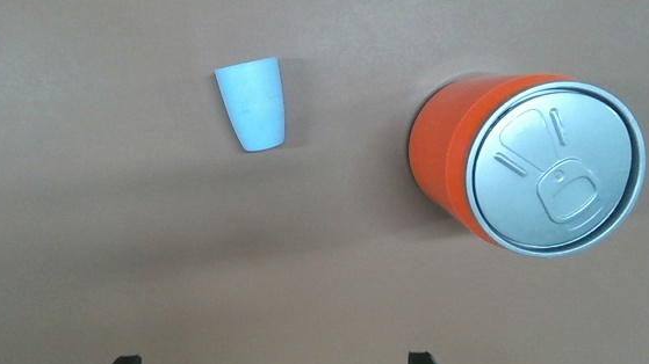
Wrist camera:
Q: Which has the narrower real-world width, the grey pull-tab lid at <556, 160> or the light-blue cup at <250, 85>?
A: light-blue cup
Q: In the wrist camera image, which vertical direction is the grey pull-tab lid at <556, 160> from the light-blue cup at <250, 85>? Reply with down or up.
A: down
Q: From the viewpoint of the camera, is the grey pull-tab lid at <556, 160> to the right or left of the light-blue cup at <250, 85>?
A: right
